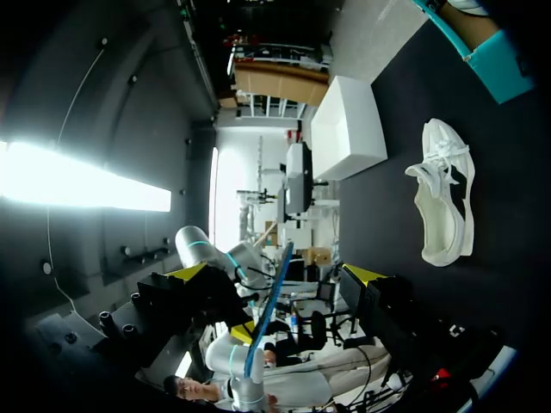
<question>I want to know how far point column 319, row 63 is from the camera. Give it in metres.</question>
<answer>~2.546 m.</answer>
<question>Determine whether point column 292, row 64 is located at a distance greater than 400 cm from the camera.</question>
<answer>Nope.</answer>
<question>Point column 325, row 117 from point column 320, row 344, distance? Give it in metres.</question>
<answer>~2.503 m.</answer>
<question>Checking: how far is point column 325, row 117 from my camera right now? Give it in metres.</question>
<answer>~0.648 m.</answer>
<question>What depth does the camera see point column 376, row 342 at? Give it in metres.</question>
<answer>~1.214 m.</answer>
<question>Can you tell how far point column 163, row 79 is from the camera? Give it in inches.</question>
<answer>~99.4 in.</answer>
